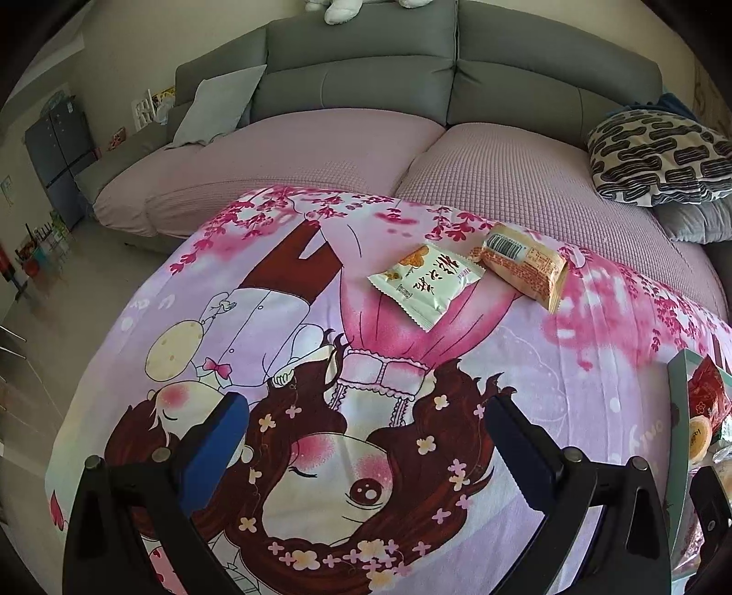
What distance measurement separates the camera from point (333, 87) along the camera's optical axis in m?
0.69

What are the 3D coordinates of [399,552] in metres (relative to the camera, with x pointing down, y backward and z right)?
(0.141, -0.123, 0.021)

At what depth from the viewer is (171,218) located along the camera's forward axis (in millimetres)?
598

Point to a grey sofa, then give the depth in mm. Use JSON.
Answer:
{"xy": [366, 78], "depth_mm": 655}

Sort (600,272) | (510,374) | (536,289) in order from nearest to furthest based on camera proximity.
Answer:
(510,374) → (536,289) → (600,272)

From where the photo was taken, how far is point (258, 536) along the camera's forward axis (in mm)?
131

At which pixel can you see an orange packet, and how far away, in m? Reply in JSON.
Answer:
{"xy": [524, 266], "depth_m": 0.208}

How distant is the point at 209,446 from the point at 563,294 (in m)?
0.29

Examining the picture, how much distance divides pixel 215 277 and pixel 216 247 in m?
0.05

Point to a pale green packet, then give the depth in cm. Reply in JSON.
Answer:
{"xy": [426, 285], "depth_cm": 22.3}

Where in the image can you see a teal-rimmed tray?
(680, 412)

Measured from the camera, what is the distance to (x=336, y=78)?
67.7 cm

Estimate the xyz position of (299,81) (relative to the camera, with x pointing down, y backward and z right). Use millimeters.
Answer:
(-821, -716, -228)

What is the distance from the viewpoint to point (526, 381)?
18.1 centimetres

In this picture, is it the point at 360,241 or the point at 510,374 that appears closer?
the point at 510,374

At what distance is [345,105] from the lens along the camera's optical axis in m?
0.72

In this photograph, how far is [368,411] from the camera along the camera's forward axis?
18.2cm

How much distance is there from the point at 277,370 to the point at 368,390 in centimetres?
6.8

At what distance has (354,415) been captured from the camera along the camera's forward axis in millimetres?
182

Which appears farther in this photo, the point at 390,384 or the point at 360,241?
the point at 360,241

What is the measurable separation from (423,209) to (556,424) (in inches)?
10.80
